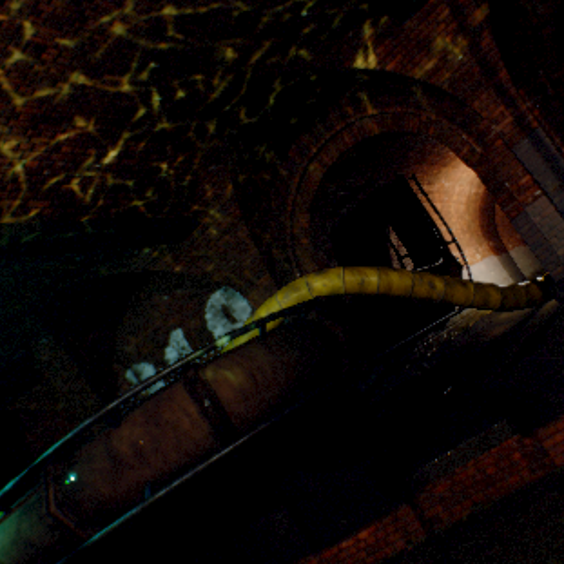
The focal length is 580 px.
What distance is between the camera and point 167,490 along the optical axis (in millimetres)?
6507

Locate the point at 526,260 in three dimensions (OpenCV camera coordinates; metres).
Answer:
(10.89, -1.00, 23.99)

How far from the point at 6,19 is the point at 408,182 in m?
10.9

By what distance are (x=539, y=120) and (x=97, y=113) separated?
5.57 meters

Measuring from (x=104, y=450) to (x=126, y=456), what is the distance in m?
0.29

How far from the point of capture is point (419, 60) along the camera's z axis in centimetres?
765

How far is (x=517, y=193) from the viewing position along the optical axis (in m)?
7.68

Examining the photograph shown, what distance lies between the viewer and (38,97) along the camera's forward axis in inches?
244

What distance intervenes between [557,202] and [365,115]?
3.27 meters

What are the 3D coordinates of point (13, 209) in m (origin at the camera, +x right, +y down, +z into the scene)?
(-2.91, -0.86, 7.23)

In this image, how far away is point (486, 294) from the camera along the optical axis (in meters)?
8.30

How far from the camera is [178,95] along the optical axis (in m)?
7.25

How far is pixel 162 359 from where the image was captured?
40.1 feet

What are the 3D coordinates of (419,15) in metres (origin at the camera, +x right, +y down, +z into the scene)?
(1.85, -3.54, 7.25)

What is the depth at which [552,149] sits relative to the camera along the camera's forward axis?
725 cm

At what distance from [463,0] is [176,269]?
6319 millimetres

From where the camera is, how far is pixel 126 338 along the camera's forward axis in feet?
41.8
